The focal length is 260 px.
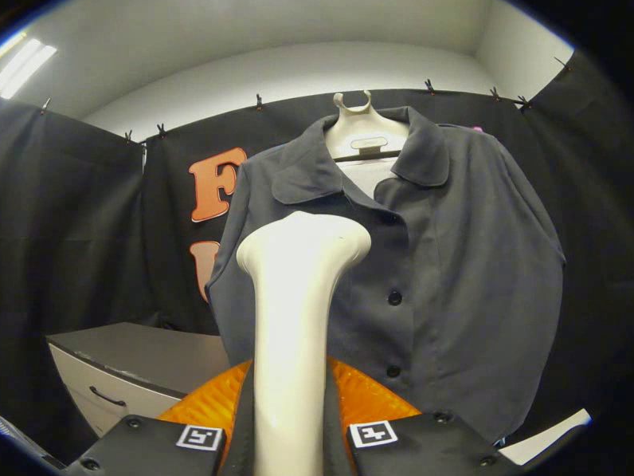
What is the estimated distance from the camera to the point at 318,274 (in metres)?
0.13

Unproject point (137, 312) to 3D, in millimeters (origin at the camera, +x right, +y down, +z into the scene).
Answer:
(-806, 378, 930)

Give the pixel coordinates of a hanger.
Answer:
(360, 132)

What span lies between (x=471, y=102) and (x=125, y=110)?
2.77 metres

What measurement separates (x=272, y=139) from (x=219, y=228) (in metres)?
0.49

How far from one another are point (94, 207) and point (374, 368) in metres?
1.18

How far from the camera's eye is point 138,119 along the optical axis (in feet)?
5.42

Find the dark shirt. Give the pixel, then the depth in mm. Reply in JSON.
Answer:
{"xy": [457, 274], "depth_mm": 258}

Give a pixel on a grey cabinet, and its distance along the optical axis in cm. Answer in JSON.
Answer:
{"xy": [131, 358], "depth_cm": 36.5}

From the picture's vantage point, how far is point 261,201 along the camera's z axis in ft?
1.09

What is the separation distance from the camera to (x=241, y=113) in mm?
1100

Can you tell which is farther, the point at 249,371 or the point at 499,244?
the point at 499,244

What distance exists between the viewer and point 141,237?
106.3 centimetres

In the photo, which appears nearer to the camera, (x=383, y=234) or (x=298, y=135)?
(x=383, y=234)

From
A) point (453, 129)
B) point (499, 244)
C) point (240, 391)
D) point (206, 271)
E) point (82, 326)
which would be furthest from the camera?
point (206, 271)

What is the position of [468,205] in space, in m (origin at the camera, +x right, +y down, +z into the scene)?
(0.182, -0.047, 0.272)

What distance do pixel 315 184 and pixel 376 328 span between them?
20.0cm

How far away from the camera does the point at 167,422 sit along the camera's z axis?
53 millimetres

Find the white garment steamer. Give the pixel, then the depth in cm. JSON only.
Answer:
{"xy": [294, 338], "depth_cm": 10.9}

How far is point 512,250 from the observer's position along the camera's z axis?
242mm

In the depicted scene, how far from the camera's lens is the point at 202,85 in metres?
1.60
